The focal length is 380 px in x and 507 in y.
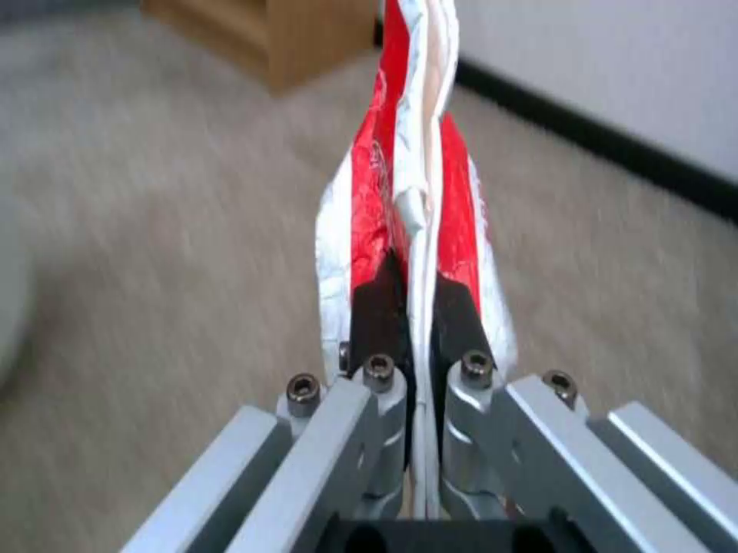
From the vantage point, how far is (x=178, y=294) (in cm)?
41.7

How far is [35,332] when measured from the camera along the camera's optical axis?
0.367 metres

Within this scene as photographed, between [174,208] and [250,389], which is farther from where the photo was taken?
[174,208]

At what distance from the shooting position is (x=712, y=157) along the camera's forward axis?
609 mm

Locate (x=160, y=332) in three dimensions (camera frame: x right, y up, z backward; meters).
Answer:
(-0.217, -0.042, -0.386)

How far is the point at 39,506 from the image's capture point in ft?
0.932

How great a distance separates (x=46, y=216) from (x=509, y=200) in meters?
0.649

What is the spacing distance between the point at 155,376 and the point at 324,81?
0.554 meters

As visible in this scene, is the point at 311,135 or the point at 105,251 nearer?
the point at 105,251

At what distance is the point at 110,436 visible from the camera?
0.319 metres

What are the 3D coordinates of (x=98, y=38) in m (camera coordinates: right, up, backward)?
(-0.572, 0.378, -0.781)

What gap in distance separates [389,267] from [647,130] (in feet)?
2.382

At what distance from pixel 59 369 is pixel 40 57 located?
0.614m

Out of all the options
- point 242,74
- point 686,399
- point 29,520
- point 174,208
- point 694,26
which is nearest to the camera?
point 29,520

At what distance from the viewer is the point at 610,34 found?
2.047ft

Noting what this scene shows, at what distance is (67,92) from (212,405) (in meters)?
0.578

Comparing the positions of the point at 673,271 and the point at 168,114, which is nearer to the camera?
the point at 673,271

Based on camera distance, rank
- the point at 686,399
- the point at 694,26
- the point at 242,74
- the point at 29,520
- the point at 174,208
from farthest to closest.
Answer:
the point at 242,74 → the point at 694,26 → the point at 174,208 → the point at 686,399 → the point at 29,520

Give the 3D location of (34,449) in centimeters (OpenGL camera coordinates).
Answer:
(-27.6, -10.6, -30.6)

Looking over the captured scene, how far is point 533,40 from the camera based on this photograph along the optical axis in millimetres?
691

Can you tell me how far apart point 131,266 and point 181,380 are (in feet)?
0.483

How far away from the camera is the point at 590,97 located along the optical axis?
67.4cm

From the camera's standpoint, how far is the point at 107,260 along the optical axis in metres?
0.431
